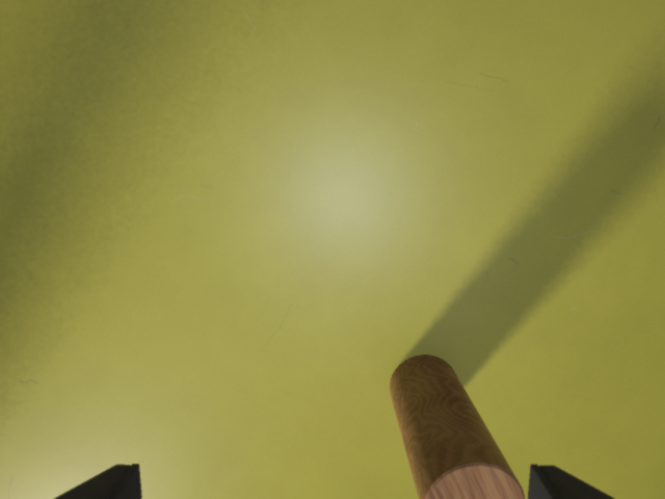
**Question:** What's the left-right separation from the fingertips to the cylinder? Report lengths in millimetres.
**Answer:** right 41

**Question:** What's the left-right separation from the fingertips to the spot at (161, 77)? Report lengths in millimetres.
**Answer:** left 75

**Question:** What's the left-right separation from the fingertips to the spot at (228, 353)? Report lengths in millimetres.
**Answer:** left 52

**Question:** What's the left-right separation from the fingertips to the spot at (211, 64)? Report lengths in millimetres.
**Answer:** left 53

